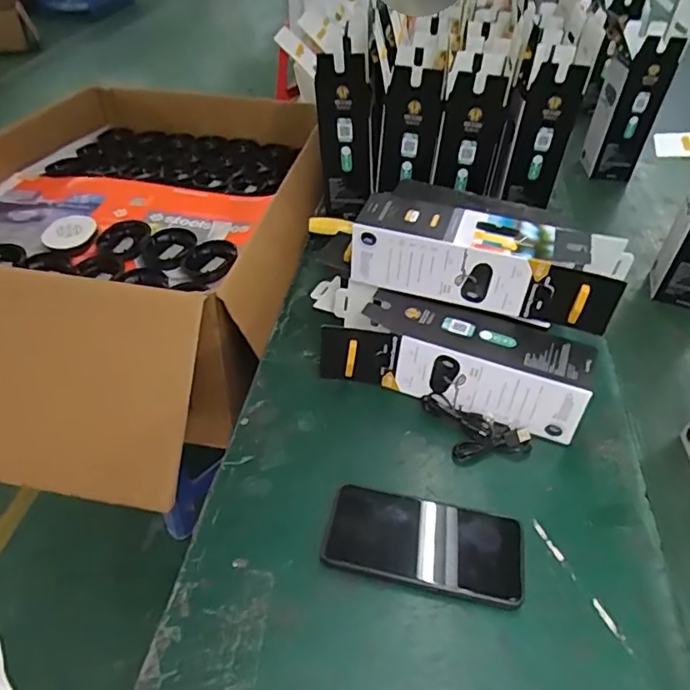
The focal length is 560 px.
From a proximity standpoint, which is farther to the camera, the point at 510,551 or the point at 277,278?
the point at 277,278

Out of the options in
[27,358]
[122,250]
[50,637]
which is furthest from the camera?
[50,637]

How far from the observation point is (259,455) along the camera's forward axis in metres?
0.532

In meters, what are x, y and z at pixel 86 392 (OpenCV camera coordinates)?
(-0.339, 0.062, 0.732)

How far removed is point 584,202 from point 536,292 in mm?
569

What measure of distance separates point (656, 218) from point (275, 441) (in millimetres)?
776

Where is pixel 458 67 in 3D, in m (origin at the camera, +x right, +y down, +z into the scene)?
(0.147, -0.358, 0.719)

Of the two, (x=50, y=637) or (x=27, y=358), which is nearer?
(x=27, y=358)

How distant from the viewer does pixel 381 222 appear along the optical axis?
1.886ft

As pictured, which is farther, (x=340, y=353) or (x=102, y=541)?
(x=102, y=541)

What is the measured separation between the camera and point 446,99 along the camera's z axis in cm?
71.2

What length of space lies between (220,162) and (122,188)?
220 millimetres

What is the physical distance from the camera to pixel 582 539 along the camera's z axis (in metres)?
0.492

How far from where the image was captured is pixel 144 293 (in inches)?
27.22

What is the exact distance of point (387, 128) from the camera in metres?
0.758

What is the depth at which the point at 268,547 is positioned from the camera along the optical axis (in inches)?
18.44

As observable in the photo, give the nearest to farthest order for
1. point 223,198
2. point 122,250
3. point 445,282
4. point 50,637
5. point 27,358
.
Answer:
point 445,282, point 27,358, point 122,250, point 223,198, point 50,637

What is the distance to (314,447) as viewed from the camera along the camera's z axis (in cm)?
54.1

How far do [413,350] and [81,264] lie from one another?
0.562 m

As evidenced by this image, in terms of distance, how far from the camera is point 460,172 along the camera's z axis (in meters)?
0.761

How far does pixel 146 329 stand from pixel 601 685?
0.592 metres

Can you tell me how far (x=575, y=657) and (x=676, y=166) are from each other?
0.907 metres

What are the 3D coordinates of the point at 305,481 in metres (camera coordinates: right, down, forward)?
(-0.036, 0.125, 0.512)
